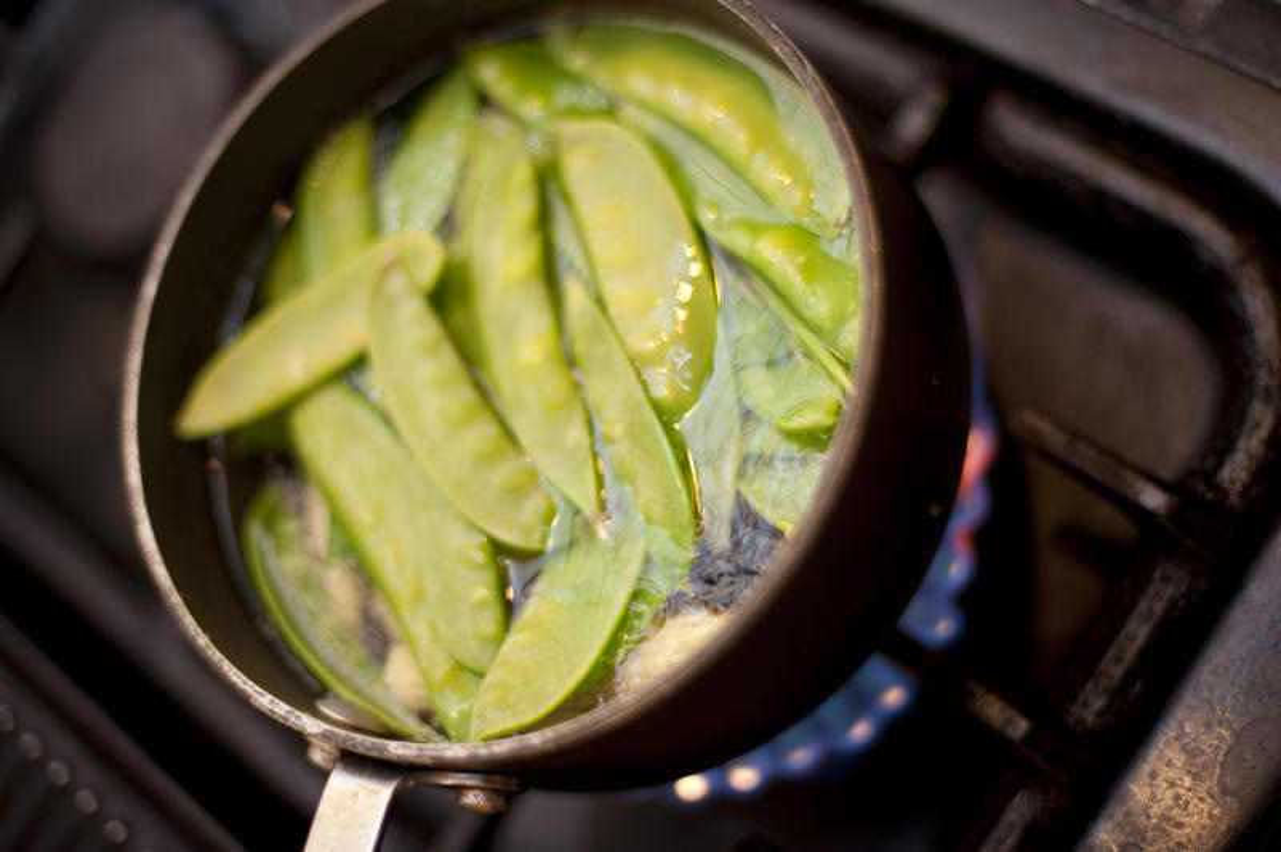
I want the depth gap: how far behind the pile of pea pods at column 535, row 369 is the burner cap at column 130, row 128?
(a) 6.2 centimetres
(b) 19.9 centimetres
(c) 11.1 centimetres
(c) 11.1 centimetres
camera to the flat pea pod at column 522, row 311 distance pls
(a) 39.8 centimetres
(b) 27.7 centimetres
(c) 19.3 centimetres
(b) 27.7 centimetres
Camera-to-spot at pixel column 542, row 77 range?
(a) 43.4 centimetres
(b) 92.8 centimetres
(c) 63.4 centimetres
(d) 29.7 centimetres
(d) 29.7 centimetres
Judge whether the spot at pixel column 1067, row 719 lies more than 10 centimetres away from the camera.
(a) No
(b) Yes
(b) Yes
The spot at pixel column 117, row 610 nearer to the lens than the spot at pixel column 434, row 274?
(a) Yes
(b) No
(b) No
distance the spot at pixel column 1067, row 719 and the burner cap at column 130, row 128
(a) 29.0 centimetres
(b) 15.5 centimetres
(a) 29.0 centimetres
